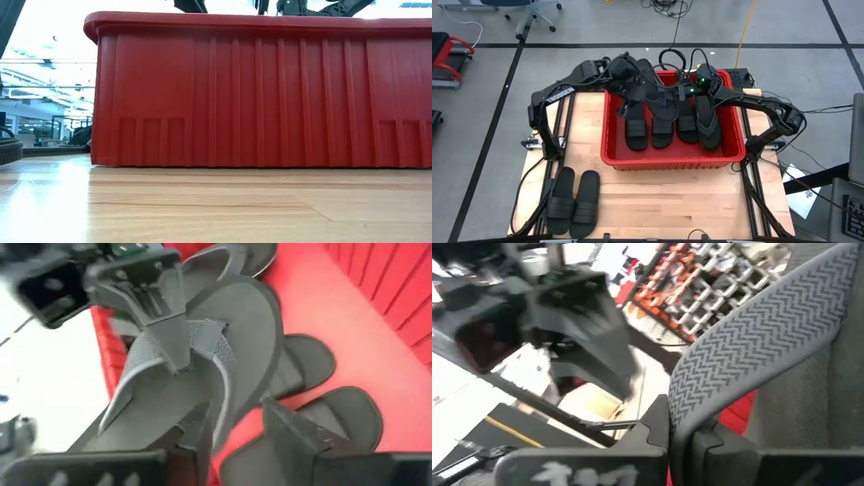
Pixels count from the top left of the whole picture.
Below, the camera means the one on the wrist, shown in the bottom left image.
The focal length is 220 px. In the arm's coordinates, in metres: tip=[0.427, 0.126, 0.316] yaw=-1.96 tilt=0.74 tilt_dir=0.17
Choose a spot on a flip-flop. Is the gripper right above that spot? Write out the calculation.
Flip-flop: pixel (203, 371)
Where the gripper would land: (302, 420)
Offset right in the picture: about -0.041 m
Offset up in the picture: about 0.030 m
Picture right, in the arm's axes = (cos(yaw), sin(yaw)) = (cos(-1.96), sin(-1.96)) = (-0.379, -0.925)
Picture up, in the arm's axes = (-sin(yaw), cos(yaw)) = (0.925, -0.379)
Move = offset right * picture right + offset up * picture up = -0.041 * (-0.379, -0.925) + 0.030 * (0.925, -0.379) = (0.043, 0.027) m
New position = tip + move = (0.427, 0.126) + (0.043, 0.027) = (0.470, 0.153) m
Distance to move = sqrt(0.043^2 + 0.027^2) = 0.051 m
Lined up (within 0.02 m)? 0.051 >= 0.02, so no
